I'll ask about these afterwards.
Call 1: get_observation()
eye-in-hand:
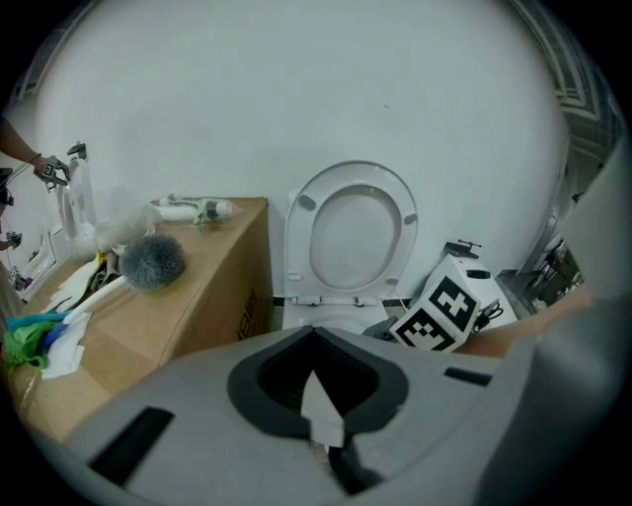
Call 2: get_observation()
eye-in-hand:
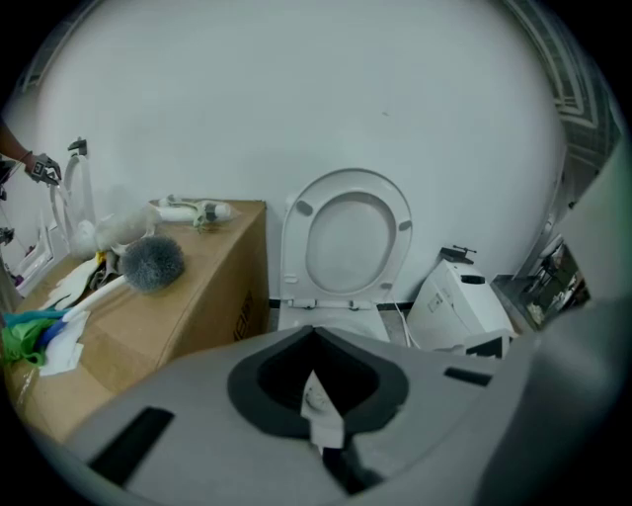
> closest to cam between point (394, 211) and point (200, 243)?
point (200, 243)
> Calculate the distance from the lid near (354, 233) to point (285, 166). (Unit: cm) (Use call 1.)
33.2 cm
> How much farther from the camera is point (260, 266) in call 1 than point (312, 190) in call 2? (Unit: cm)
18.8 cm
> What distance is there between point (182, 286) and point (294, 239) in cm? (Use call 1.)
24.4 cm
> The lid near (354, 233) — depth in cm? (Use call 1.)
37.2 cm
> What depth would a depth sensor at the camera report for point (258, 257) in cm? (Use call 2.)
50.2 cm
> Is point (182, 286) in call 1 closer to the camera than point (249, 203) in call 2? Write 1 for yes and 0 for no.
1
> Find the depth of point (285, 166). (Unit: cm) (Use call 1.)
46.6 cm
